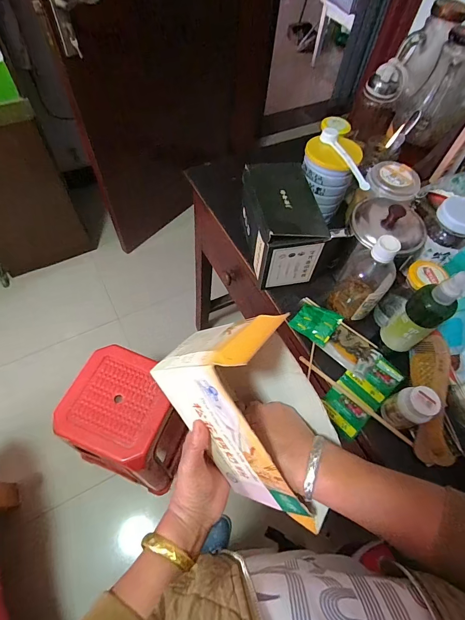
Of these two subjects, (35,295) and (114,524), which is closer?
(114,524)

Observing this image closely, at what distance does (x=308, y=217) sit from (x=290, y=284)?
138mm

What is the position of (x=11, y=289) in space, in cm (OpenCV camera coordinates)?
(-111.8, -10.3, 164.5)

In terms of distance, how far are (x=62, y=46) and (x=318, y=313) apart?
1.04m

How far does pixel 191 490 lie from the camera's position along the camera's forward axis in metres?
0.35

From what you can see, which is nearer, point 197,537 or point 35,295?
point 197,537

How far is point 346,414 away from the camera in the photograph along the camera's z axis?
1.632 feet

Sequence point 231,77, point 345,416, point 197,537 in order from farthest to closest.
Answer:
point 231,77 > point 345,416 > point 197,537

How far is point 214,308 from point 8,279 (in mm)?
1116

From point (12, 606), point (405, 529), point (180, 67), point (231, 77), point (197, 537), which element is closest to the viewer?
point (405, 529)

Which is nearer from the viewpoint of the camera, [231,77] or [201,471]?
[201,471]

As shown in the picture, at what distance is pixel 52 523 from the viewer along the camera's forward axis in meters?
1.21

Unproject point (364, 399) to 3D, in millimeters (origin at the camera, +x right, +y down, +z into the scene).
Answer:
(210, 142, 518)

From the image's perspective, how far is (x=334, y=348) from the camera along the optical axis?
54.3 centimetres

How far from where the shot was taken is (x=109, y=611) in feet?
0.96

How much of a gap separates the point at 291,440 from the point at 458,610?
158mm

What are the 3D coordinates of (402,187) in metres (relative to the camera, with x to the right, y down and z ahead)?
(0.307, -0.222, 0.589)

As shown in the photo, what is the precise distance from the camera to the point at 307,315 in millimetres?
573

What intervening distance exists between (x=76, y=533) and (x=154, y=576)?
1194 mm

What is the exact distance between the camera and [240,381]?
430 millimetres

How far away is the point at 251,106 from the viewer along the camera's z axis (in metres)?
1.83

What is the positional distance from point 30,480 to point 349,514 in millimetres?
1343

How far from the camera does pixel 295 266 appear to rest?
56.7 cm
